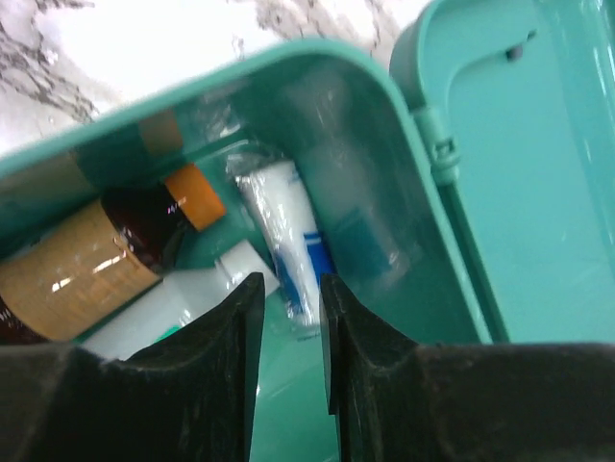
estimated depth of point [246, 189] (mm):
178
Euclidean point [12, 148]–point [267, 400] (mm):
184
direct distance point [210, 167]–point [70, 125] (mm):
68
